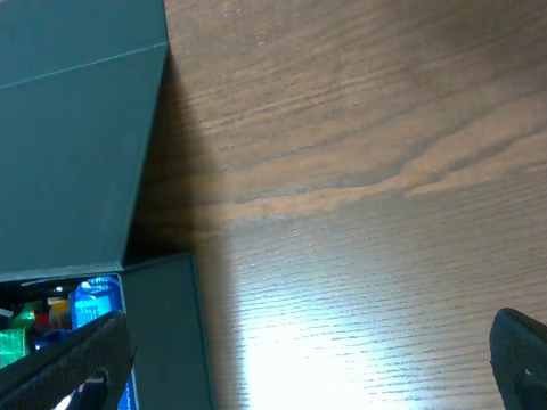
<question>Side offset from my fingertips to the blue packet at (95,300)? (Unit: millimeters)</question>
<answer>Left by 128 millimeters.</answer>
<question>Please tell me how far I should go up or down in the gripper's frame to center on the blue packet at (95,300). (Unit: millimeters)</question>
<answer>Down by 75 millimeters.</answer>
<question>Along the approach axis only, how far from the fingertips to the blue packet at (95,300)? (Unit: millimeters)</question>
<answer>105 millimeters.</answer>
